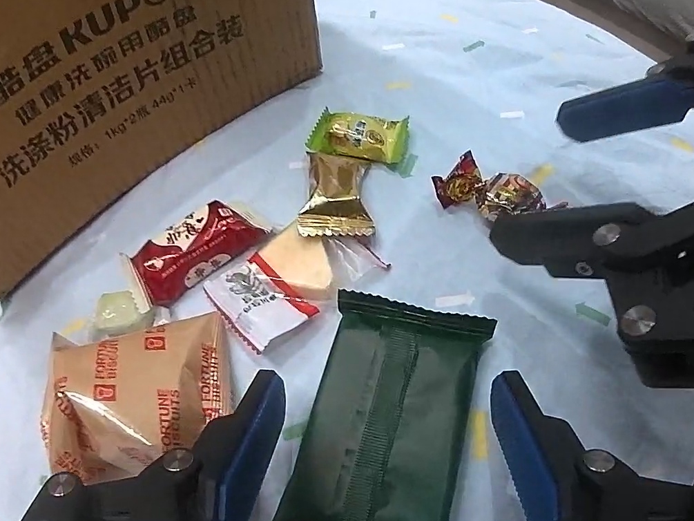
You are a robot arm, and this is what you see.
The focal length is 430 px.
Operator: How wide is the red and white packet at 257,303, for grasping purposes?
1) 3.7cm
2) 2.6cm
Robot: 2) 2.6cm
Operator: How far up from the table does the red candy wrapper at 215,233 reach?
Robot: 1.6cm.
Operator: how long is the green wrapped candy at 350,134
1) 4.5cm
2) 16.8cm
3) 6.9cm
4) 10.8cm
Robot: 1) 4.5cm
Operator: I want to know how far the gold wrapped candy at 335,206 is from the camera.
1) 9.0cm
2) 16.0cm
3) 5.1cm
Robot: 2) 16.0cm
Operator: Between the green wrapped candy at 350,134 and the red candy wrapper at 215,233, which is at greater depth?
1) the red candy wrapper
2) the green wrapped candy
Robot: 2) the green wrapped candy
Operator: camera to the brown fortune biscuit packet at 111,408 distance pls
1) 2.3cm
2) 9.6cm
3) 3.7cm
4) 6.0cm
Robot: 2) 9.6cm
